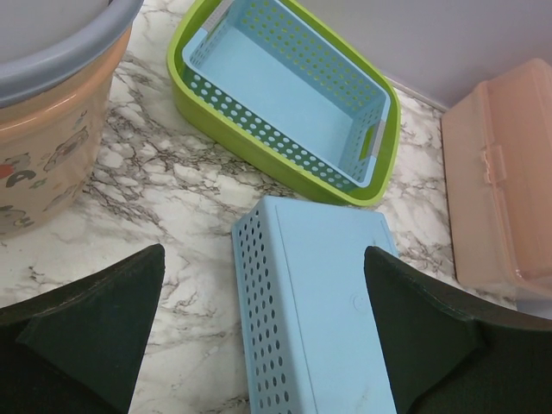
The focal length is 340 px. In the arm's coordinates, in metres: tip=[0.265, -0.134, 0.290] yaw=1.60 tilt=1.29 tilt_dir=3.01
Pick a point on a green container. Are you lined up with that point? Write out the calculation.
Green container: at (196, 111)
Spot straight below the gripper: (152, 308)
Gap right in the image ~ 0.012 m
Gap up in the image ~ 0.229 m
Image right, in the arm's axes = (cos(yaw), sin(yaw)) = (cos(1.60), sin(1.60)) = (-0.029, 1.000)
Image up, in the arm's axes = (-sin(yaw), cos(yaw)) = (-1.000, -0.029)
Move = gap right * image right + gap up * image up = 0.012 * (-0.029, 1.000) + 0.229 * (-1.000, -0.029) = (-0.229, 0.005) m
New position = tip + move = (0.265, -0.134) + (-0.229, 0.005) = (0.036, -0.129) m
Distance to move = sqrt((-0.229)**2 + 0.005**2) = 0.229 m
Lined up (within 0.02 m)? 0.229 >= 0.02, so no
